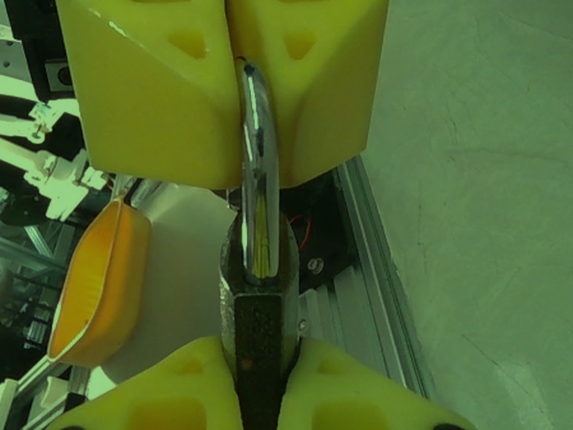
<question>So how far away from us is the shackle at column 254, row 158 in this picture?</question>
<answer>6.5 centimetres</answer>
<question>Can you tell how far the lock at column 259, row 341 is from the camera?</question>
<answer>7.7 centimetres</answer>
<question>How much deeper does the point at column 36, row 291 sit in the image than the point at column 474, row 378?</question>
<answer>289.2 centimetres</answer>
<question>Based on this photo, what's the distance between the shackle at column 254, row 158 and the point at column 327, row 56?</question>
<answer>1.8 centimetres</answer>
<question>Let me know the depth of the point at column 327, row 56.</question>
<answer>6.9 centimetres</answer>
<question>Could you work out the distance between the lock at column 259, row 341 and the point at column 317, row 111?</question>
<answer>3.5 centimetres</answer>
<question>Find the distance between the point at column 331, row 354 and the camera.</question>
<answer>8.7 centimetres</answer>
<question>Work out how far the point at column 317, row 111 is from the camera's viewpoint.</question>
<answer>7.1 centimetres</answer>
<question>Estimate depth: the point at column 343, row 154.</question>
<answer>8.5 centimetres</answer>
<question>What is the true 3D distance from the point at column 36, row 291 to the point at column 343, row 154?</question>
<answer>354.5 centimetres</answer>
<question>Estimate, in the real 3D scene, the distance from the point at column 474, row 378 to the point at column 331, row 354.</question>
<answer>23.5 centimetres</answer>
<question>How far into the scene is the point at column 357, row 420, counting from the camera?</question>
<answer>7.4 centimetres</answer>
